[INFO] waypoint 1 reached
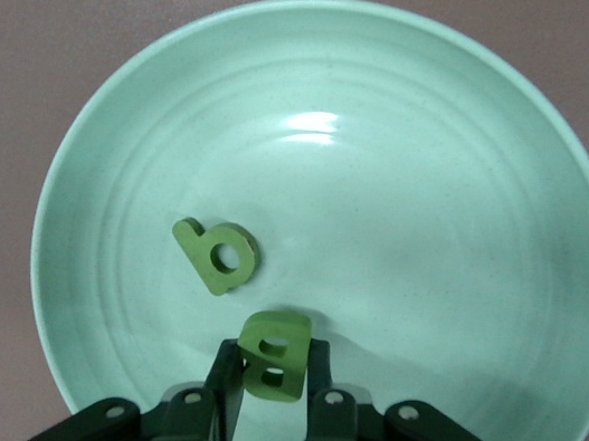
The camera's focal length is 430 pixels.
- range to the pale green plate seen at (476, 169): 14.7 cm.
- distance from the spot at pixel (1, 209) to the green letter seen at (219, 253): 10.2 cm.
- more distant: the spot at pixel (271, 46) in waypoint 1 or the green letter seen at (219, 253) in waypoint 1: The green letter seen at (219, 253) in waypoint 1.
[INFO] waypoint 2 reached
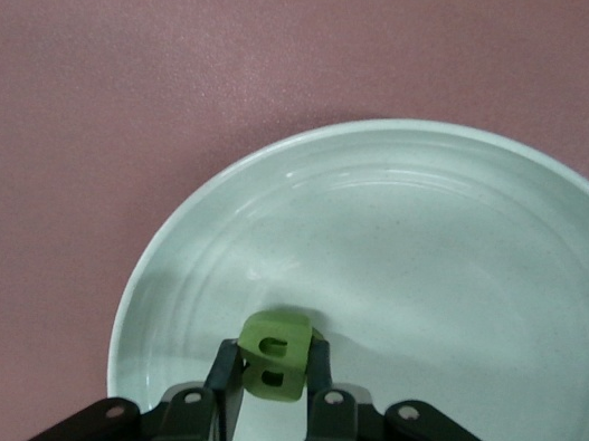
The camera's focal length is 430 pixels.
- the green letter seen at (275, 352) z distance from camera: 15.3 cm.
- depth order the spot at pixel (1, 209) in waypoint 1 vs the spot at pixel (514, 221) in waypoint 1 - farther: The spot at pixel (1, 209) in waypoint 1.
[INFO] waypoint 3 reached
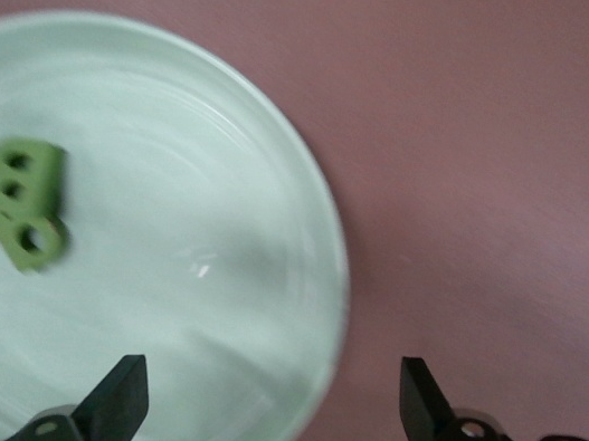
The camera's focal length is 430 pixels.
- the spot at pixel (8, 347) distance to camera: 19.4 cm.
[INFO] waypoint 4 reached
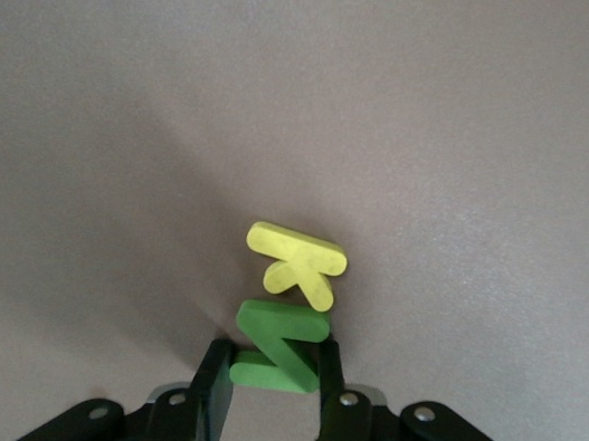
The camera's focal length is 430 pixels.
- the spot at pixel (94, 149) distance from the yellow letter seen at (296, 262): 7.5 cm.
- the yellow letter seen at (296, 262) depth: 14.0 cm.
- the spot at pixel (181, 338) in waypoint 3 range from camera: 19.1 cm.
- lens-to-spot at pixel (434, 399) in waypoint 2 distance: 17.0 cm.
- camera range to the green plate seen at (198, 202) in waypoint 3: 18.2 cm.
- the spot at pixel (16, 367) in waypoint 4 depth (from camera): 16.0 cm.
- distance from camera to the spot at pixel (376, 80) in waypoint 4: 13.6 cm.
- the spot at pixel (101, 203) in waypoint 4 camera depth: 14.5 cm.
